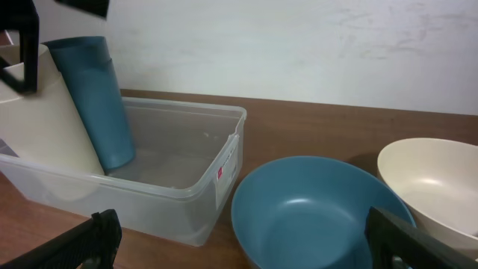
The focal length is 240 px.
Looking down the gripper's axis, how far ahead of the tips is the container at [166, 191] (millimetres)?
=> Roughly 110 mm
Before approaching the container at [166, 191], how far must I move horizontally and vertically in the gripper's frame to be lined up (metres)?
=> Left 0.065 m; down 0.071 m
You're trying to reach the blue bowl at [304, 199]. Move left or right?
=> Right
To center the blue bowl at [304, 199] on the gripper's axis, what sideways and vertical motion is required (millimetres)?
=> Right 85 mm; down 134 mm
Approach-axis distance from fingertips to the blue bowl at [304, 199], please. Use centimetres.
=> Roughly 17.6 cm
